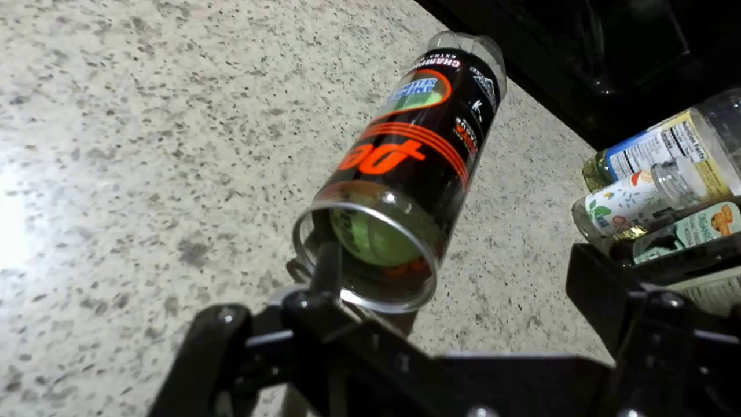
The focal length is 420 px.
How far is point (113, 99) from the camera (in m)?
0.213
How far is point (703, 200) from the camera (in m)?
0.377
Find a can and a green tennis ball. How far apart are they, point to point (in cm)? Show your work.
Can: pixel (386, 203), depth ≈ 19.0 cm
Green tennis ball: pixel (377, 244), depth ≈ 21.4 cm
Gap across the image ≈ 2.1 cm
Depth gap = 21.4 − 19.0 = 2.4 cm
Straight-line distance = √(gap across the image² + depth gap²) = √(2.1² + 2.4²) = 3.2 cm
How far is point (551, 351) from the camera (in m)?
0.332
